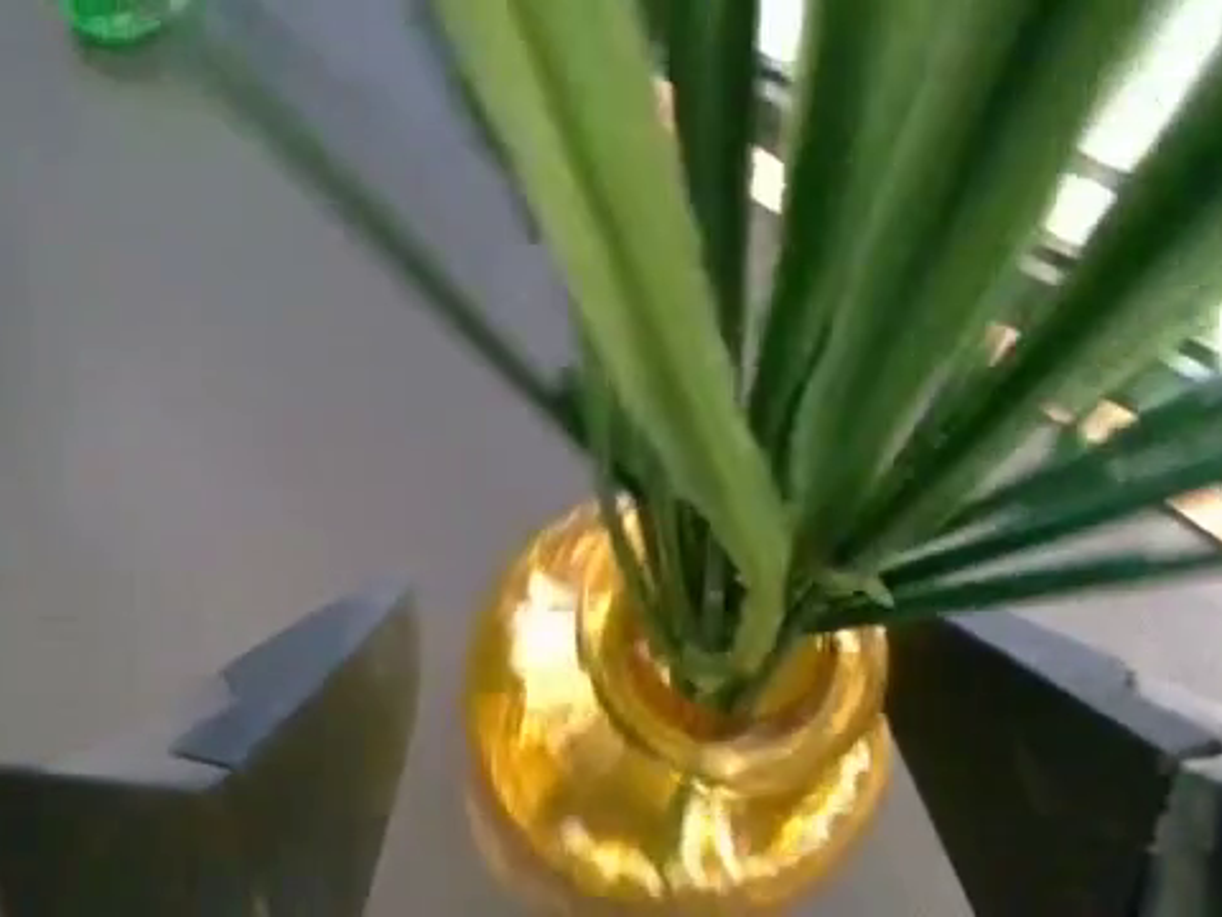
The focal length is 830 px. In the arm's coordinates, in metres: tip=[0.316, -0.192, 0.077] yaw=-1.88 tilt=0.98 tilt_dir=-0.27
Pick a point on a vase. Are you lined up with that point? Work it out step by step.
Vase: pixel (655, 806)
Going straight down, the gripper lands at: (650, 788)
Error right in the image ~ -0.003 m
Error up in the image ~ -0.025 m
Image right, in the arm's axes = (cos(yaw), sin(yaw)) = (cos(-1.88), sin(-1.88)) = (-0.304, -0.953)
Image up, in the arm's axes = (-sin(yaw), cos(yaw)) = (0.953, -0.304)
Move = error right * image right + error up * image up = -0.003 * (-0.304, -0.953) + (-0.025) * (0.953, -0.304) = (-0.023, 0.010) m
Goal = tip + move = (0.316, -0.192) + (-0.023, 0.010) = (0.293, -0.182) m
Distance to move = sqrt((-0.023)**2 + 0.010**2) = 0.025 m
Lined up (within 0.02 m)? 0.025 >= 0.02, so no
